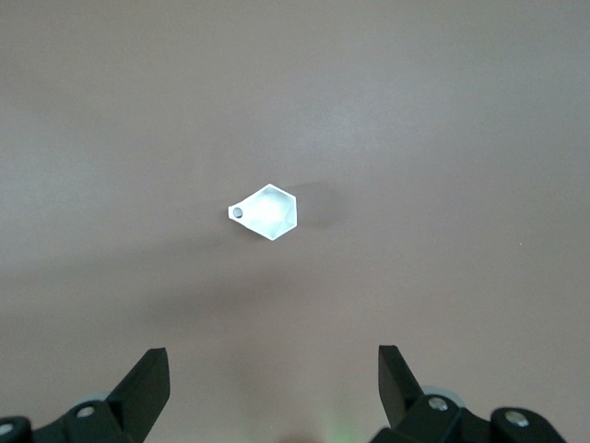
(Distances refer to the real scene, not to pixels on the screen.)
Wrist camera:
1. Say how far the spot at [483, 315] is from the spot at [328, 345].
30.2 centimetres or so.
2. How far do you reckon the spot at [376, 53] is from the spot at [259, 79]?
20.6 centimetres or so.
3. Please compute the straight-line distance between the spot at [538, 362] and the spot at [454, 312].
That's roughly 20.1 centimetres.
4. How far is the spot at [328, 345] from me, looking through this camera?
The camera is 69.1 centimetres from the spot at [328, 345].
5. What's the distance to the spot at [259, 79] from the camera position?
61.9 centimetres or so.
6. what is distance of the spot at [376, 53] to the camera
It's roughly 60.9 centimetres from the lens.
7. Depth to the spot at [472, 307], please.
Close to 67.5 centimetres.
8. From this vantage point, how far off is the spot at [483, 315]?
67.7 centimetres from the camera.
